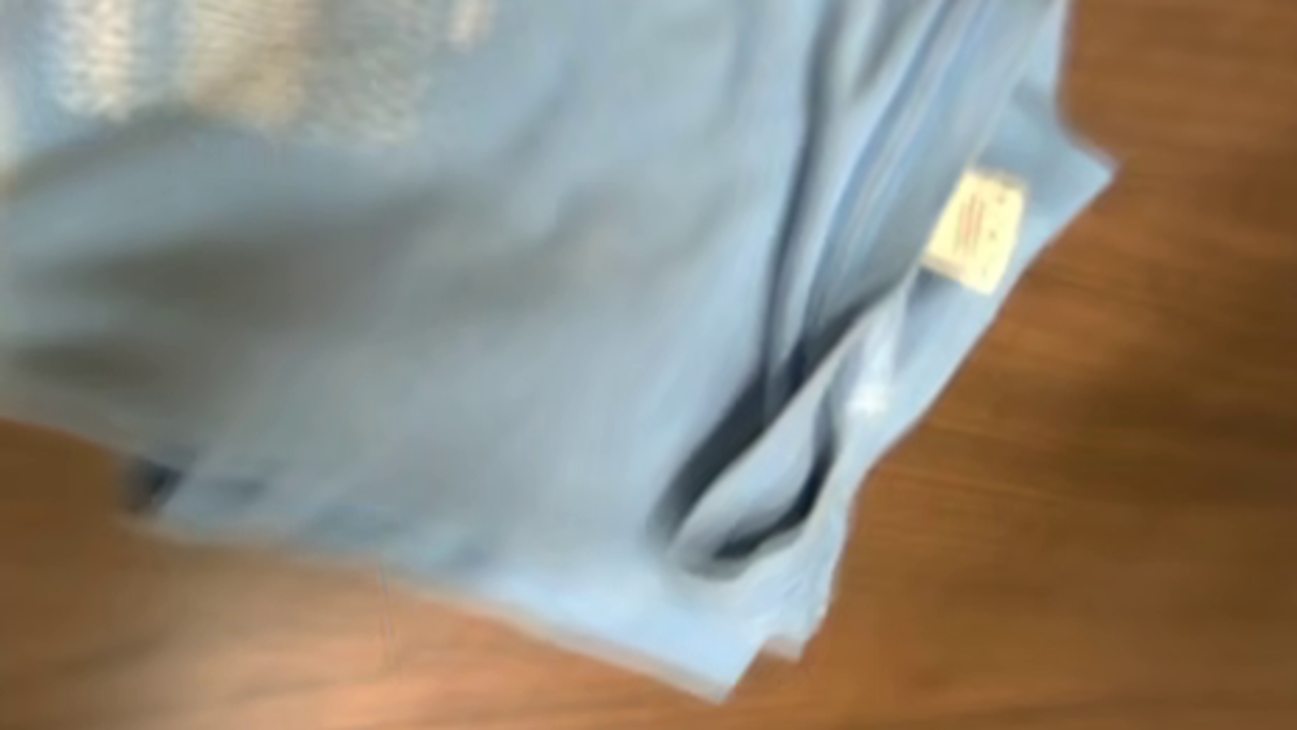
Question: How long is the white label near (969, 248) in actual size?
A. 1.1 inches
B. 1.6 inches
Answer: A.

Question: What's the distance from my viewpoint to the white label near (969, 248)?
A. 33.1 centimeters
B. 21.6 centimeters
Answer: B.

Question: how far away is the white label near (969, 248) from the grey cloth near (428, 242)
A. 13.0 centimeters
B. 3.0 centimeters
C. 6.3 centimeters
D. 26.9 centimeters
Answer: A.

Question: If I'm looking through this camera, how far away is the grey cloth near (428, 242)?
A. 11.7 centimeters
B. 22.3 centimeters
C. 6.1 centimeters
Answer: B.

